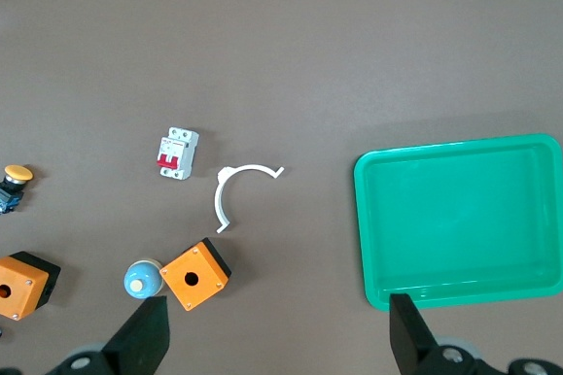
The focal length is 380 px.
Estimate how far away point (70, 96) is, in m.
0.637
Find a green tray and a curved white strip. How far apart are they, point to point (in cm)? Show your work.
Green tray: pixel (462, 221), depth ≈ 62.9 cm
Curved white strip: pixel (227, 172), depth ≈ 62.9 cm
Offset across the image ≈ 40.2 cm
Depth offset = 62.9 − 62.9 = 0.0 cm
Total distance = √(offset across the image² + depth offset²) = √(40.2² + 0.0²) = 40.2 cm
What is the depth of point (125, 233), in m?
0.648
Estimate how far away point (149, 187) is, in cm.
64.2
